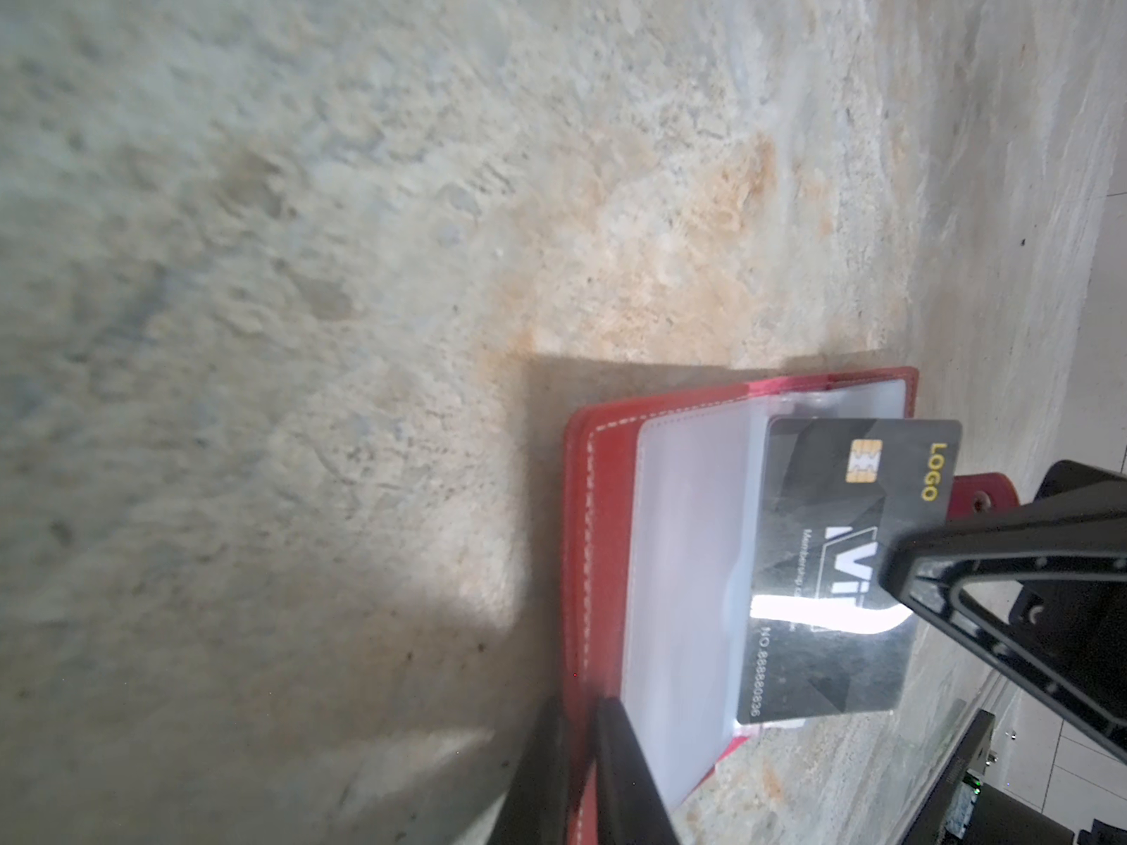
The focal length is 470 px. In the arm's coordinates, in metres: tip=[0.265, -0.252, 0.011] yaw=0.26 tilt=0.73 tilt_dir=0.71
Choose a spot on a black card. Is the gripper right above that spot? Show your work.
Black card: at (858, 479)
Going straight down, the gripper lands at: (565, 710)
Gap right in the picture ≈ 0.084 m
Gap up in the picture ≈ 0.036 m
Picture right, in the arm's axes = (cos(yaw), sin(yaw)) = (cos(0.26), sin(0.26)) = (0.966, 0.257)
Picture up, in the arm's axes = (-sin(yaw), cos(yaw)) = (-0.257, 0.966)
Move = gap right × picture right + gap up × picture up = 0.084 × (0.966, 0.257) + 0.036 × (-0.257, 0.966) = (0.072, 0.056) m
Goal = tip + move = (0.265, -0.252) + (0.072, 0.056) = (0.337, -0.196) m
Length of the move = √(0.072² + 0.056²) = 0.091 m
Lined up (within 0.02 m)? 0.091 ≥ 0.02, so no
